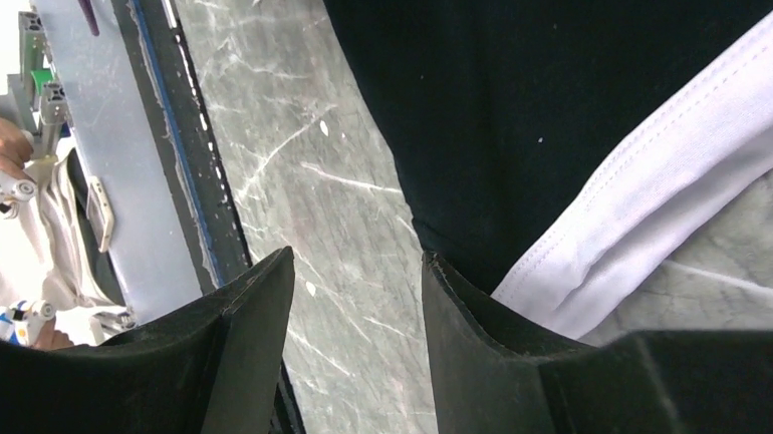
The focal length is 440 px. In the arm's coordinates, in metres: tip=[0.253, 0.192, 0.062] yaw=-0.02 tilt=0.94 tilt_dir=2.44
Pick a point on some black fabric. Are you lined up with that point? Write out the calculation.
Black fabric: at (515, 63)
Going straight down, the gripper lands at: (437, 227)
Error right in the image ≈ 0.027 m
Error up in the image ≈ 0.065 m
Image right, in the arm's axes = (cos(yaw), sin(yaw)) = (cos(-0.02), sin(-0.02)) = (1.000, -0.020)
Image up, in the arm's axes = (-sin(yaw), cos(yaw)) = (0.020, 1.000)
Move = error right · image right + error up · image up = 0.027 · (1.000, -0.020) + 0.065 · (0.020, 1.000) = (0.028, 0.064) m
Goal = tip + move = (0.253, 0.192) + (0.028, 0.064) = (0.281, 0.256) m
Distance to move = √(0.028² + 0.064²) = 0.070 m
Lined up (within 0.02 m)? 0.070 ≥ 0.02, so no
